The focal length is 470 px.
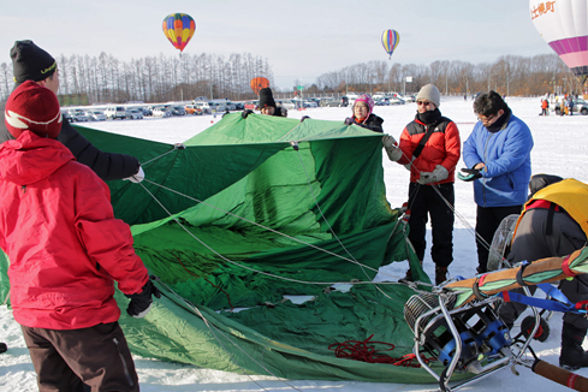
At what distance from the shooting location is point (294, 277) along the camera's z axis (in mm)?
4001

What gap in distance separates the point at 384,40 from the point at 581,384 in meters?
44.1

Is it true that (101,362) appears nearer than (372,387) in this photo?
Yes

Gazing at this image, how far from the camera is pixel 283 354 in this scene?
254 cm

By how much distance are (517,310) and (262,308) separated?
169cm

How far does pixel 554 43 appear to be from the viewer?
1811 centimetres

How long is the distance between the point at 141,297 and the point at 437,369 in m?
1.68

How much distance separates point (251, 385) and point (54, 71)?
1.88 metres

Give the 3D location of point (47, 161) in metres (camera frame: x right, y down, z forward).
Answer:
(-0.78, -0.11, 1.53)

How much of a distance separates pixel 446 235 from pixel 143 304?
2825mm

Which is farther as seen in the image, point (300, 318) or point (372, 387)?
point (300, 318)

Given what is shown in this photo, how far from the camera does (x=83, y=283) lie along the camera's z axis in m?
1.60

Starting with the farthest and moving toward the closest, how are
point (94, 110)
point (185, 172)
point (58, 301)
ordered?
point (94, 110), point (185, 172), point (58, 301)

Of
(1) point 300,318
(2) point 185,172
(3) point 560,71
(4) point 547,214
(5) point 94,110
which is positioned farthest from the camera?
(3) point 560,71

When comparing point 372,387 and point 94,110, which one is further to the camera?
point 94,110

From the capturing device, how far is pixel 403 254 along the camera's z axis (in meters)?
4.24

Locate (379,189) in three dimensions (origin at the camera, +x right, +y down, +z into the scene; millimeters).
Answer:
(783, -59, 4323)

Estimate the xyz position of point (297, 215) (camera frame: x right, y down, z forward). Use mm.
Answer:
(37, 192, 4532)

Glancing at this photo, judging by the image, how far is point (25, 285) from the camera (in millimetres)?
1589

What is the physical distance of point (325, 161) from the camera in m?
4.23

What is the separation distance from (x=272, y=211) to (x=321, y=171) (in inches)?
27.3

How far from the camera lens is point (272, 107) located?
5.58m

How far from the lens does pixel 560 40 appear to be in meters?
17.6
